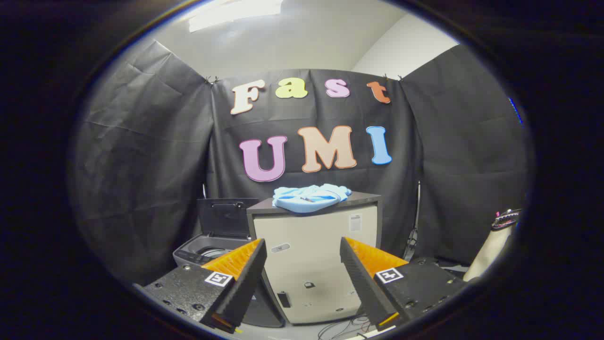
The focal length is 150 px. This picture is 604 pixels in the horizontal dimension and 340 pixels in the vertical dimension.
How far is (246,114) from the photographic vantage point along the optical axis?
915mm

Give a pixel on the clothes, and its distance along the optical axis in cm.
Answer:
(309, 198), 38.3 cm

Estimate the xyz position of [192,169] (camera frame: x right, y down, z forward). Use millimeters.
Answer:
(-670, -44, 738)

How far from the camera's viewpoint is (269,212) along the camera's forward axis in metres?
0.370

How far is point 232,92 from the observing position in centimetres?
92.3

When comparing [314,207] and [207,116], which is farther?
[207,116]

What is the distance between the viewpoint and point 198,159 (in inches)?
31.14

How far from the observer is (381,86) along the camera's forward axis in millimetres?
1018

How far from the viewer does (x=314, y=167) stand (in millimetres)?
905

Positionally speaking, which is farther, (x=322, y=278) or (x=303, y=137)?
(x=303, y=137)

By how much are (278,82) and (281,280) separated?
131.9 centimetres

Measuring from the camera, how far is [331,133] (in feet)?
3.059

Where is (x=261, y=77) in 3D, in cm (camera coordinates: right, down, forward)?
(-35.1, -89.5, 94.9)

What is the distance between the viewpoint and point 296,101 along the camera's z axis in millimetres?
943

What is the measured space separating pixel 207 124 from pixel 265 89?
50.2 centimetres

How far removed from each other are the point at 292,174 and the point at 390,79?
1405 mm

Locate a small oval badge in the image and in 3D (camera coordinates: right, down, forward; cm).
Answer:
[281,247], at (-6.5, 21.6, 36.5)

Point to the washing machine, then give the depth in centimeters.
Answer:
(208,253), 51.3 centimeters

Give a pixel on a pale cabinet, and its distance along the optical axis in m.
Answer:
(314,264), 0.369 m

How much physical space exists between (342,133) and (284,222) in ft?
2.518

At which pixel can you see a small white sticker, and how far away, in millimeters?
(355, 223), 386 millimeters

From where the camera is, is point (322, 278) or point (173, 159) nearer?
point (322, 278)
